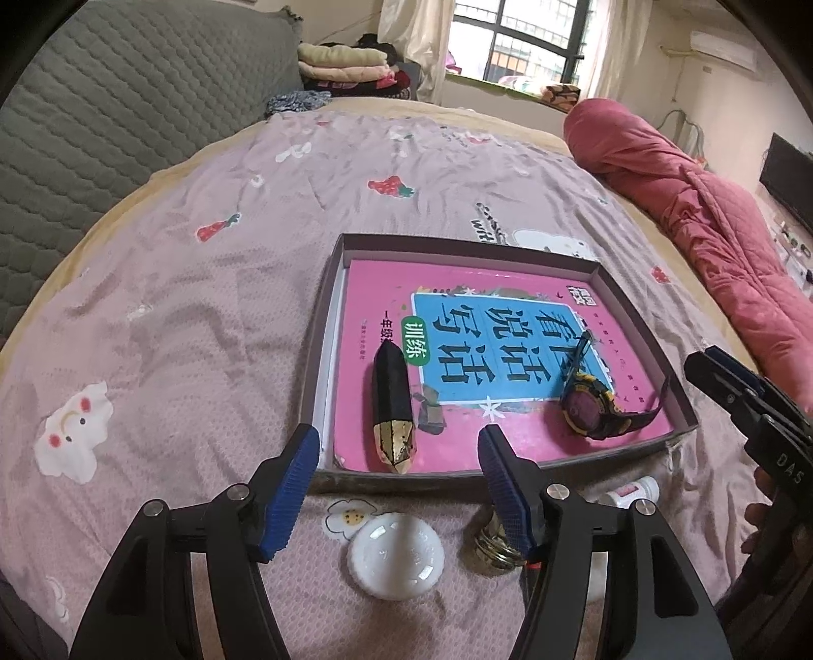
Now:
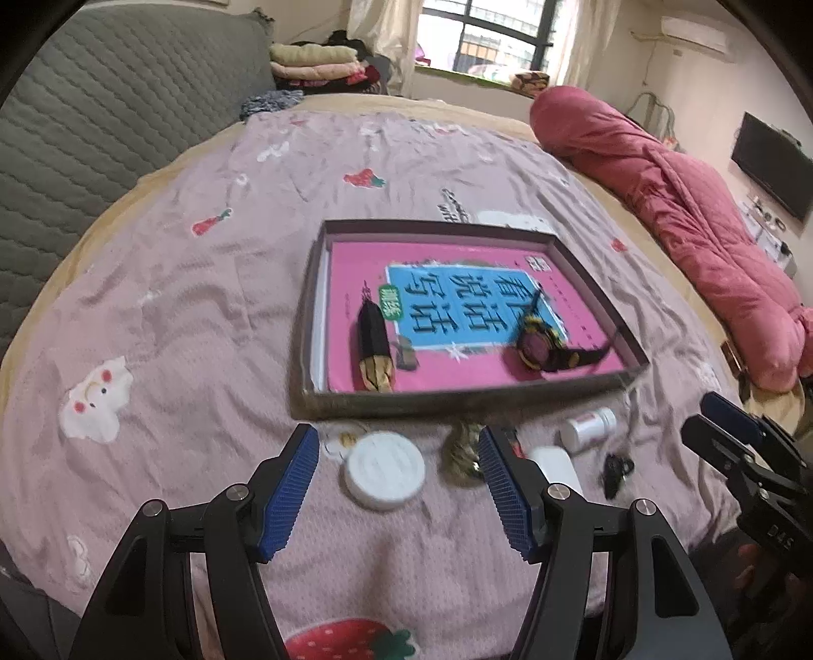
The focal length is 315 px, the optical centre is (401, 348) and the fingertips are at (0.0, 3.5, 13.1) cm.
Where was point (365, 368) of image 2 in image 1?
[380, 434]
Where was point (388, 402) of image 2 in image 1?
[405, 479]
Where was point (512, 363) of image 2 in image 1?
[555, 426]
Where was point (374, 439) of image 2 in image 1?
[385, 522]
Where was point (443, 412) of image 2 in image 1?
[471, 488]
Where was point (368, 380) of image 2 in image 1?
[382, 450]
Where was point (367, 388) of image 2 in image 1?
[380, 461]
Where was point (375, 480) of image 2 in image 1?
[383, 571]
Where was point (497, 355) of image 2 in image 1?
[538, 414]
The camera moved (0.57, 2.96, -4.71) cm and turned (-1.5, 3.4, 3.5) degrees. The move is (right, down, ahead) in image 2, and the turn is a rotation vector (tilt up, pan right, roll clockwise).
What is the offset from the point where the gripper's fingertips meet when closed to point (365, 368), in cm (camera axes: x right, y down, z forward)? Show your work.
Match in image 1: (380, 434)
Lens distortion: small
With the camera's turn undone = (380, 434) rotated by (1.5, -3.4, -3.5) degrees = (366, 427)
Disparity in y = 427 - 368 = 59 px
Pixels from centre = 427 - 348 = 79 px
Depth = (focal length * move down - pixels from centre * move ahead) / disparity = (315 * 2.96 - 79 * (-4.71)) / 59 = (932.4 - (-372.09)) / 59 = 1304.49 / 59 = 22.1 cm
Right of the camera = (x - centre x) * depth / focal length = (365 - 401) * 22.1 / 315 = -2.5 cm
Down from the camera = (y - centre y) * depth / focal length = (368 - 348) * 22.1 / 315 = 1.4 cm
Offset = (right, down, depth) - fingertips = (-2.5, 1.4, 22.1) - (0.0, 3.5, 13.1) = (-2.5, -2.1, 9.0) cm
Would the fingertips close on that exact spot? no
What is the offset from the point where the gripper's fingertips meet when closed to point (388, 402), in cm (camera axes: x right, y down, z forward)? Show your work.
Match in image 1: (405, 479)
Lens distortion: too large to triangulate
Estimated depth ~ 19.8 cm
Right of the camera = (x - centre x) * depth / focal length = (388 - 401) * 19.8 / 315 = -0.8 cm
Down from the camera = (y - centre y) * depth / focal length = (402 - 348) * 19.8 / 315 = 3.4 cm
Offset = (right, down, depth) - fingertips = (-0.8, 3.4, 19.8) - (0.0, 3.5, 13.1) = (-0.8, -0.1, 6.7) cm
Would the fingertips close on that exact spot? no
